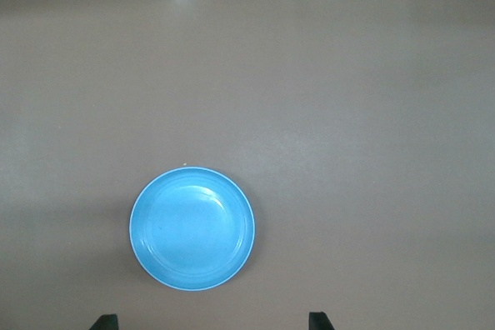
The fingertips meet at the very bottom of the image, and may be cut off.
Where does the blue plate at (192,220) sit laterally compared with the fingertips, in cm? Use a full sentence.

The left/right gap between the gripper fingers and the blue plate at (192,220) measures 5.6 cm left.

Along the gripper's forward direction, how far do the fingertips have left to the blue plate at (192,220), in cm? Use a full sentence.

The fingertips would come level with the blue plate at (192,220) after a forward move of 36.2 cm.

